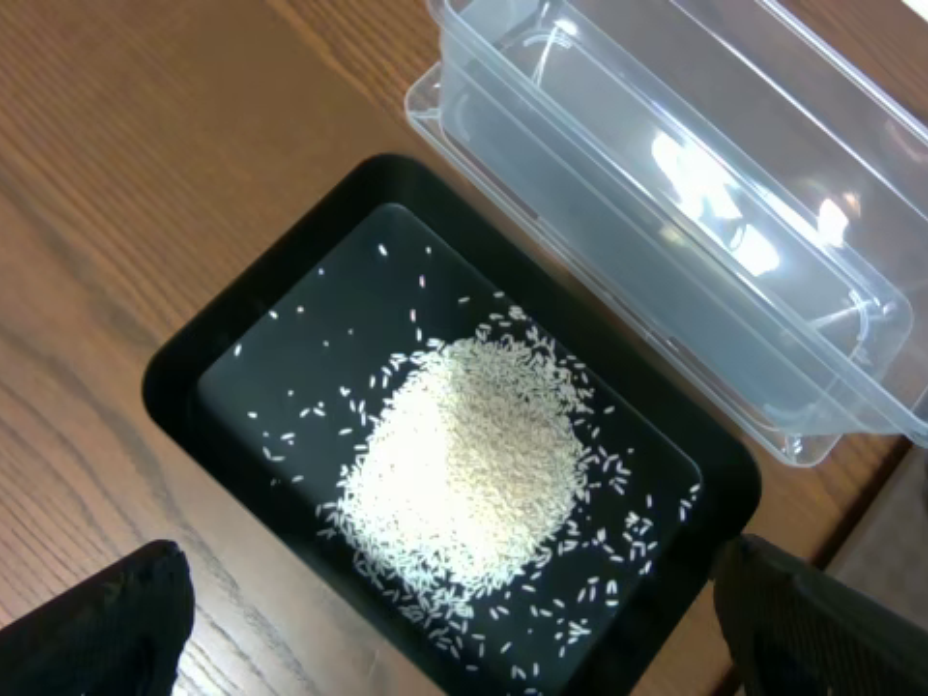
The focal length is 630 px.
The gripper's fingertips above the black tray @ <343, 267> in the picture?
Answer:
No.
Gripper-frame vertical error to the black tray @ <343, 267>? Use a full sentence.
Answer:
For the arm to point straight at the black tray @ <343, 267>, its up/down shift in the gripper's own frame is 43 mm down.
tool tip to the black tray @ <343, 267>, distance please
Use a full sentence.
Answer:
The straight-line distance between the gripper tips and the black tray @ <343, 267> is 278 mm.
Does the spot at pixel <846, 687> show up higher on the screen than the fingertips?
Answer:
No.
